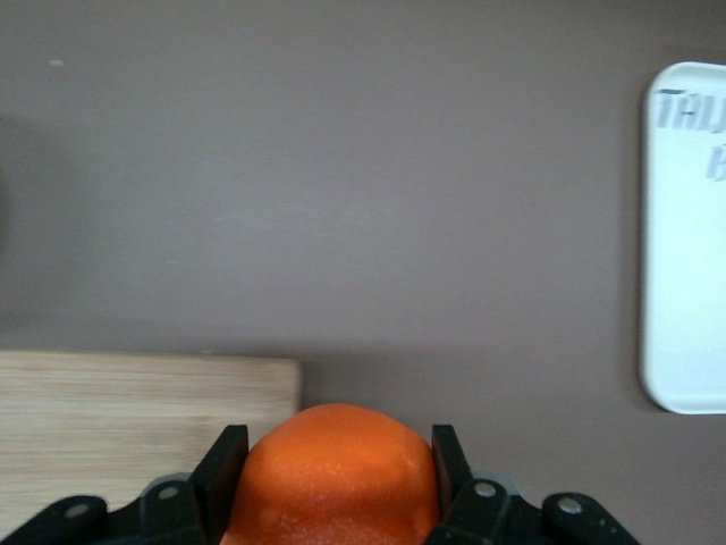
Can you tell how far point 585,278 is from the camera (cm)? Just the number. 32.6
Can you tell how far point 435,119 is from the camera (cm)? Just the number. 31.1
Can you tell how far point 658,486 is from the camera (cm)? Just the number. 33.1
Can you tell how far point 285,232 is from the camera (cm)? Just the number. 29.3
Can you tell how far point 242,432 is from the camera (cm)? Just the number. 15.1
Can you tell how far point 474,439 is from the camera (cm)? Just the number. 30.9
